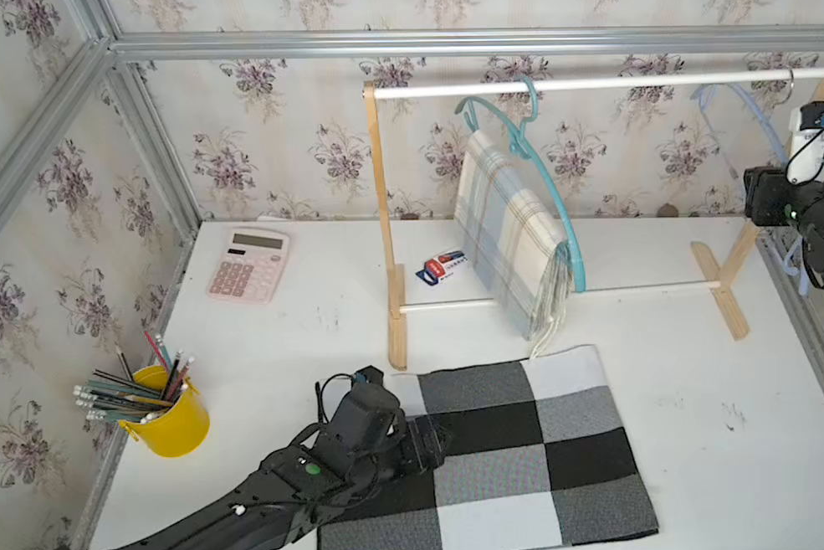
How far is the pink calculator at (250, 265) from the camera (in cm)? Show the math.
Real span ≈ 14.0 cm
Edges: (241, 301), (258, 229)
Span in the image = sqrt((258 - 241)^2 + (301 - 229)^2) = 74 px
Focal length ≈ 610 px
Distance = focal length * real span / span in the image = 610 * 14.0 / 74 = 115.4 cm
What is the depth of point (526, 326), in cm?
94.9
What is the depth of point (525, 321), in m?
0.94
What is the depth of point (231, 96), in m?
1.07
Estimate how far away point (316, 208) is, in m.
1.25
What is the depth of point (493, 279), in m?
1.00
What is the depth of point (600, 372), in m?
1.00
